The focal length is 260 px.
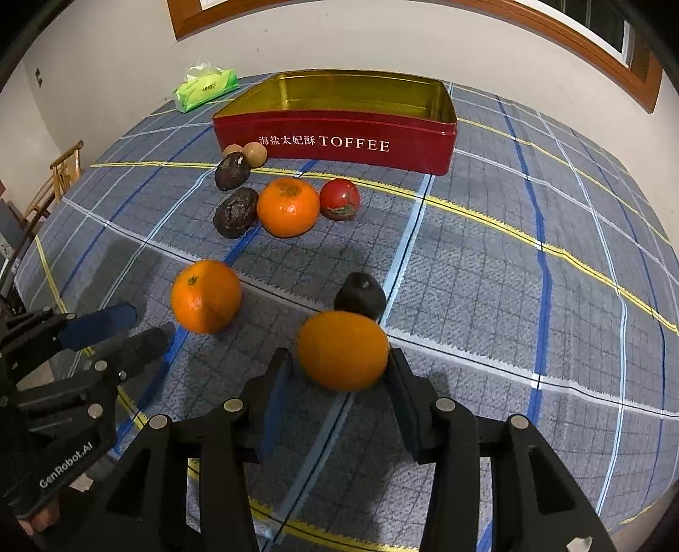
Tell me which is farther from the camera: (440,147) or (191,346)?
(440,147)

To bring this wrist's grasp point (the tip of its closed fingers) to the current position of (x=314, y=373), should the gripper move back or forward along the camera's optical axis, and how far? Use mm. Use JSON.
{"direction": "back", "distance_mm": 23}

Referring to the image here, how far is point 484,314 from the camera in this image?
0.137m

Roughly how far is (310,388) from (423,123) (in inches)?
7.85

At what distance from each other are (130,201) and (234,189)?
15.8 cm

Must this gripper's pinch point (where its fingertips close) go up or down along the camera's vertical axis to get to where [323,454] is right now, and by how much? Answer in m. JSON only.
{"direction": "down", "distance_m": 0.042}

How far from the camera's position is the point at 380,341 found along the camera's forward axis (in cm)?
10.8

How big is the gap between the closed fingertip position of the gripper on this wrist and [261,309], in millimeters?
54

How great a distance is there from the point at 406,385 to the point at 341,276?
0.082m

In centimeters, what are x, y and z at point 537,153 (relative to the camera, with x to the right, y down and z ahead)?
(27.1, -18.4, 24.3)

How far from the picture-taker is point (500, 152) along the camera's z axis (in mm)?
232

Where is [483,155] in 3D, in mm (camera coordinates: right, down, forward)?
(158, -145, 226)

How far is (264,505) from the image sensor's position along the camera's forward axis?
0.090m

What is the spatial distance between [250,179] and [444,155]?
171 millimetres

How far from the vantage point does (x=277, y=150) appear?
220 mm

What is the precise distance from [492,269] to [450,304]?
0.142ft

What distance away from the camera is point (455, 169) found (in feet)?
0.687

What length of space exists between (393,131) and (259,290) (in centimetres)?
15.9

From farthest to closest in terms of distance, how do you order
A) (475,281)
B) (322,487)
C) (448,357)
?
(475,281)
(448,357)
(322,487)

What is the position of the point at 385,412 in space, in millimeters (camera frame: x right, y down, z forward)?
(22, 60, 115)

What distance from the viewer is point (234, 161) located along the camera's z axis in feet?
0.631

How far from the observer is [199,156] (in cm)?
25.4

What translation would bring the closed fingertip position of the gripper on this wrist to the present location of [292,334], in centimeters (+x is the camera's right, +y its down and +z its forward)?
(-2.6, -1.1, 0.9)

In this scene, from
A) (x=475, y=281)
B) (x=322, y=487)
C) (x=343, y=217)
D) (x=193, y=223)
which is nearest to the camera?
(x=322, y=487)

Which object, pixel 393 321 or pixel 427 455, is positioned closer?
pixel 427 455

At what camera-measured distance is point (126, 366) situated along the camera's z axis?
92mm

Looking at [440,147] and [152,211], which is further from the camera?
[152,211]
